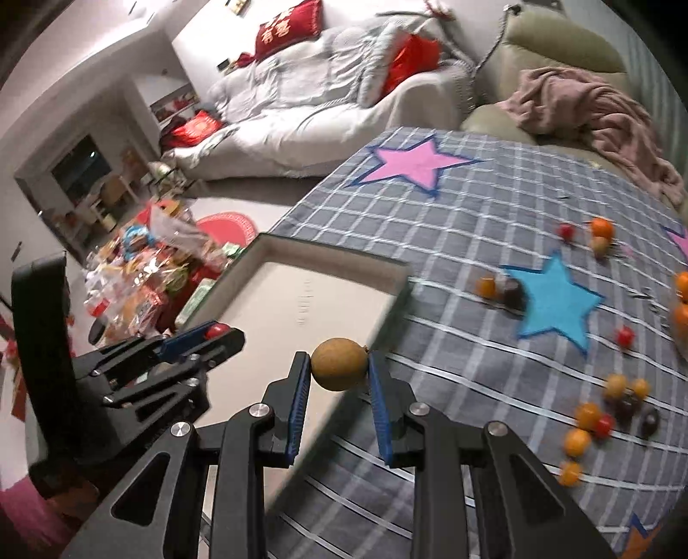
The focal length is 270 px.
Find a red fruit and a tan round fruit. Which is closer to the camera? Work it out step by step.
Red fruit: at (215, 329), depth ≈ 18.4 cm
Tan round fruit: at (340, 362), depth ≈ 12.1 cm
Depths: 12.1 < 18.4
Answer: tan round fruit
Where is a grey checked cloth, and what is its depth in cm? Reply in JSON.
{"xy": [472, 206], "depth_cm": 30.7}
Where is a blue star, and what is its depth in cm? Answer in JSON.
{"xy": [555, 296], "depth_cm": 20.0}
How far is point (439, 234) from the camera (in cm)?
29.3
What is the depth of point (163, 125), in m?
2.903
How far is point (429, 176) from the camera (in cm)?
37.4
